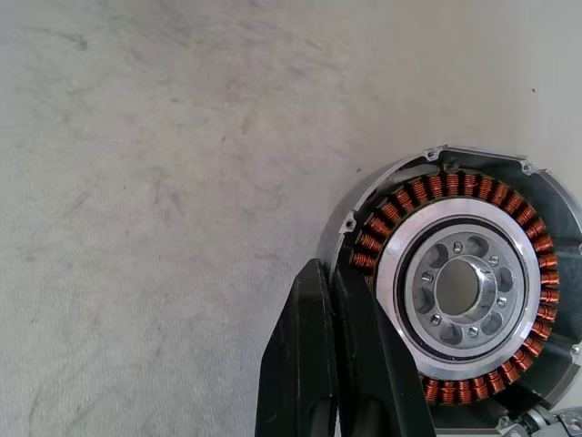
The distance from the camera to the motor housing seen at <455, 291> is 111 mm.
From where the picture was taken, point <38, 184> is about 118 mm away.
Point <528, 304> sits 108 mm from the camera.
